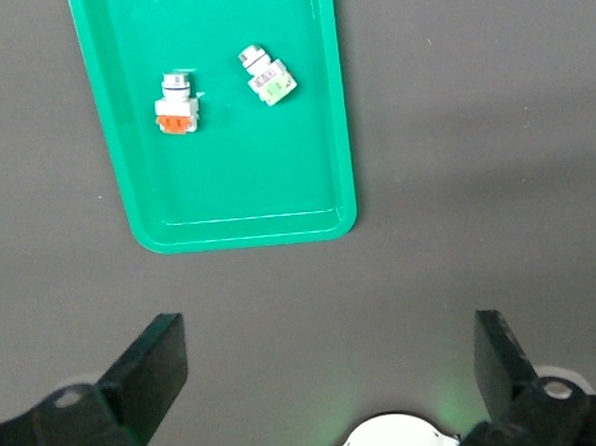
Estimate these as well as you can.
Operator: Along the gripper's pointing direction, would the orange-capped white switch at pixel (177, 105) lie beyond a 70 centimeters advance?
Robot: No.
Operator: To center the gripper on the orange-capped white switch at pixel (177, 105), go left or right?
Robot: Left.
